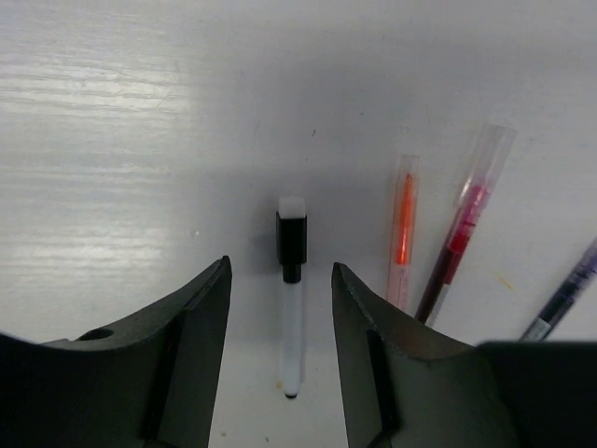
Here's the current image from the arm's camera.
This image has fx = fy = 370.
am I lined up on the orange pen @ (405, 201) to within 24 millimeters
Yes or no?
no
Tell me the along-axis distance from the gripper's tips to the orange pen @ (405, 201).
0.04 meters
